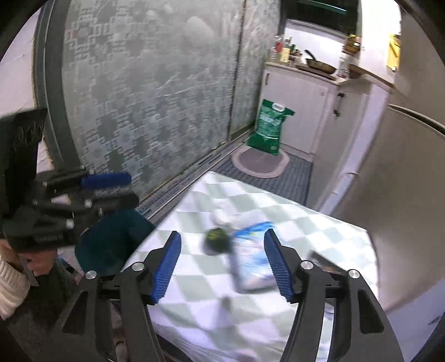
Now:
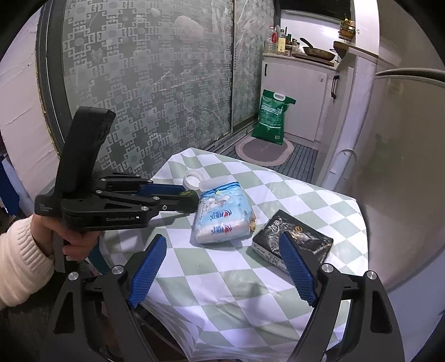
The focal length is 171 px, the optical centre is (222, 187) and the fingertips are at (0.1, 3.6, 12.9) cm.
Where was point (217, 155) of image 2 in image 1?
[240, 183]
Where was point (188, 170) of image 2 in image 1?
[213, 201]
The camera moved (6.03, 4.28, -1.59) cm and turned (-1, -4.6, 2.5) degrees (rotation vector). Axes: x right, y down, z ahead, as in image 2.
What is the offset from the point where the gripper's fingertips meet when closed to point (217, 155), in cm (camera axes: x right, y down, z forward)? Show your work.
Same point in image 1: (240, 183)
Lens distortion: small
Without the rotation = (240, 183) rotated by (1, 4.6, -2.5) degrees = (254, 179)
Shift in x = 254 - 217 = 37 px
Pixels from centre = 254 - 222 = 32 px
Depth = (focal length · move right - pixels from centre · move ahead) / shift = (171 · 6.03 - 32 · (-1.59)) / 37 = (1031.13 - (-50.88)) / 37 = 1082.01 / 37 = 29.2 cm
Right of the camera = (x - centre x) · depth / focal length = (217 - 222) · 29.2 / 171 = -0.9 cm
Down from the camera = (y - centre y) · depth / focal length = (155 - 187) · 29.2 / 171 = -5.5 cm
From the fingertips = (right, down, depth) - fingertips = (-0.9, -5.5, 29.2) - (0.1, 3.6, 12.9) = (-1.0, -9.1, 16.3) cm
Between the fingers? no
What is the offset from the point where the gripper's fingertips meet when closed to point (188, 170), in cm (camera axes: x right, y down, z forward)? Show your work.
Same point in image 1: (213, 201)
Lens distortion: small
Without the rotation = (213, 201) rotated by (1, 4.6, -2.5) degrees = (227, 198)
Shift in x = 227 - 188 = 39 px
Pixels from centre = 227 - 222 = 5 px
Depth = (focal length · move right - pixels from centre · move ahead) / shift = (171 · 6.03 - 5 · (-1.59)) / 39 = (1031.13 - (-7.95)) / 39 = 1039.08 / 39 = 26.6 cm
Right of the camera ≈ -5.4 cm
Down from the camera ≈ -2.8 cm
From the fingertips = (right, down, depth) - fingertips = (-5.4, -2.8, 26.6) - (0.1, 3.6, 12.9) = (-5.5, -6.4, 13.7) cm
Between the fingers? no
